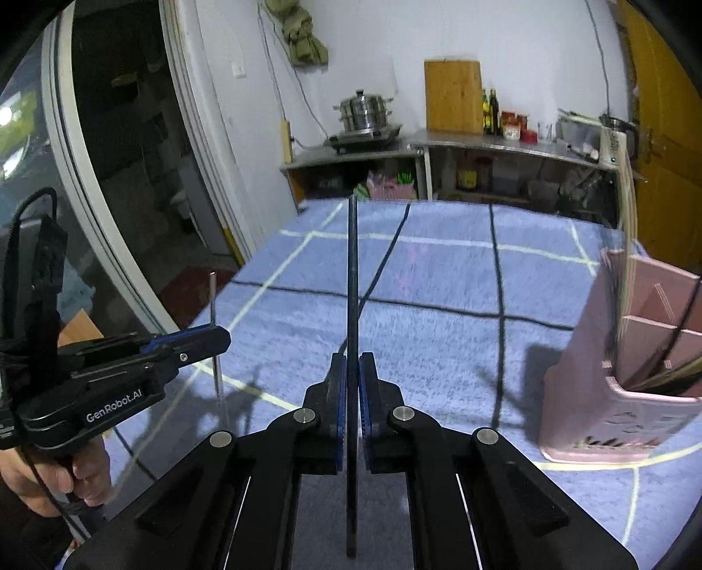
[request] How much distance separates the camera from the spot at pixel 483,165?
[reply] About 119.1 centimeters.
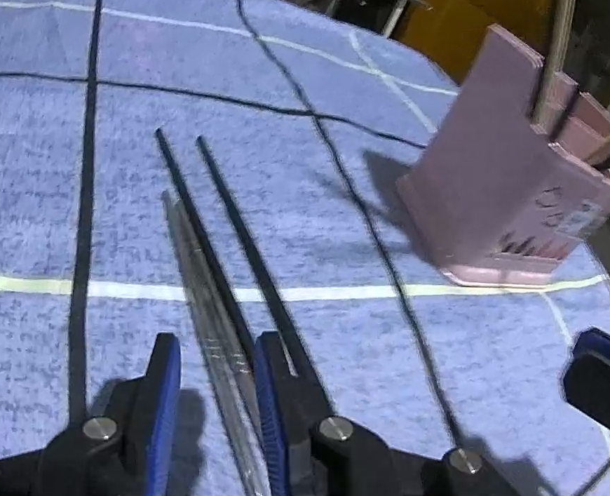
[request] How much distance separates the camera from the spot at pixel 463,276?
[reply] About 27.1 centimeters.
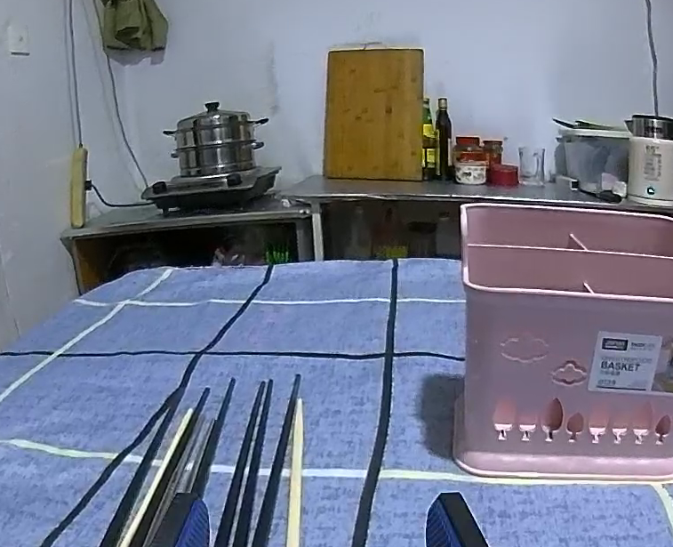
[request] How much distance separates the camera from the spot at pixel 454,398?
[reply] About 37.8 centimeters.
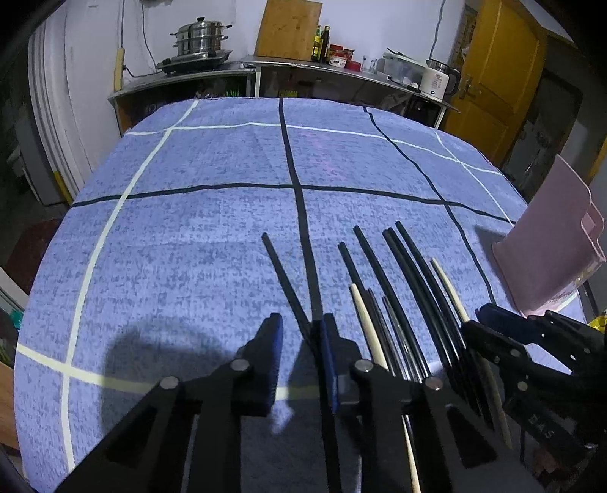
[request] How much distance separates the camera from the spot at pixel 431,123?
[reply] About 105.0 centimeters.
